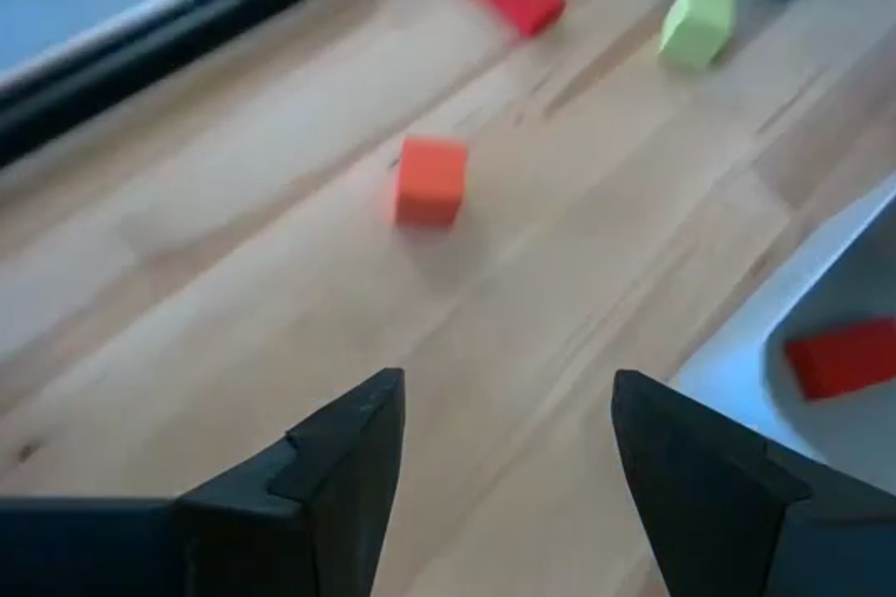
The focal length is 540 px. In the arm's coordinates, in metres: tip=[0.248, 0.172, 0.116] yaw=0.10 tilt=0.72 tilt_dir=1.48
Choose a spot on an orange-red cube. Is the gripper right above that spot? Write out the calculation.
Orange-red cube: pixel (430, 178)
Going straight down, the gripper lands at: (446, 455)
Offset right in the image ≈ -0.012 m
Offset up in the image ≈ 0.117 m
Image right, in the arm's axes = (cos(yaw), sin(yaw)) = (cos(0.10), sin(0.10)) = (0.995, 0.100)
Image up, in the arm's axes = (-sin(yaw), cos(yaw)) = (-0.100, 0.995)
Move = offset right × image right + offset up × image up = -0.012 × (0.995, 0.100) + 0.117 × (-0.100, 0.995) = (-0.024, 0.115) m
New position = tip + move = (0.248, 0.172) + (-0.024, 0.115) = (0.224, 0.287) m
Distance to move = √((-0.024)² + 0.115²) = 0.117 m
Lined up (within 0.02 m)? 0.117 ≥ 0.02, so no
